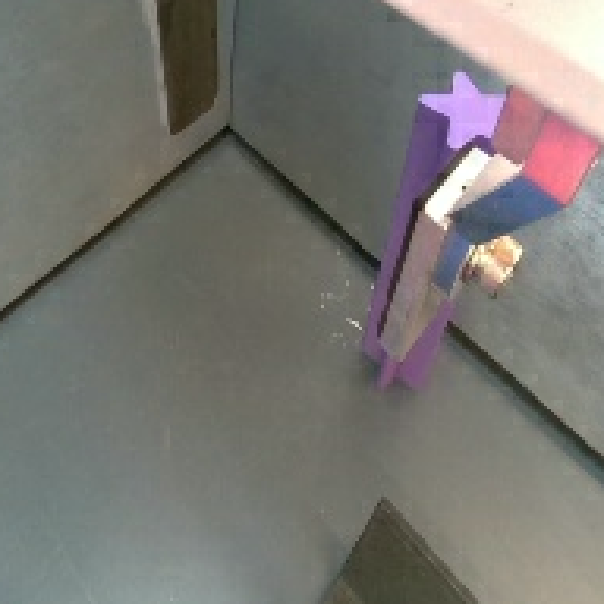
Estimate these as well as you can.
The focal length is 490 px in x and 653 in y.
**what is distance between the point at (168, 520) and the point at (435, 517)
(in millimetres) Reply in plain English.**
Just about 155mm.

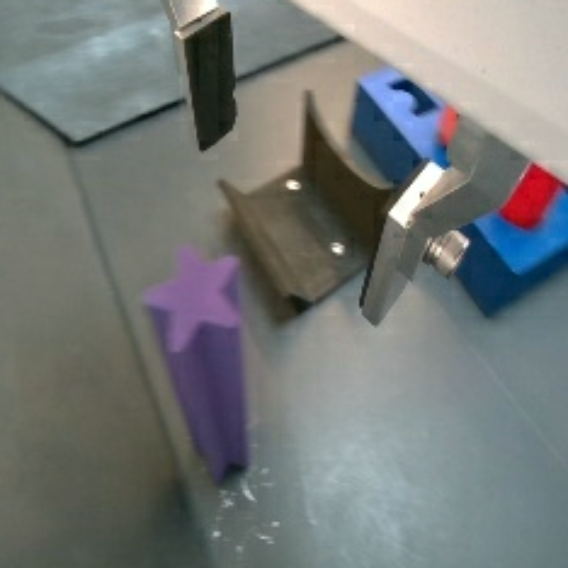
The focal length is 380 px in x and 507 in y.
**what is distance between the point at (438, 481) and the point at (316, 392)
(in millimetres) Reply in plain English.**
Just about 100mm.

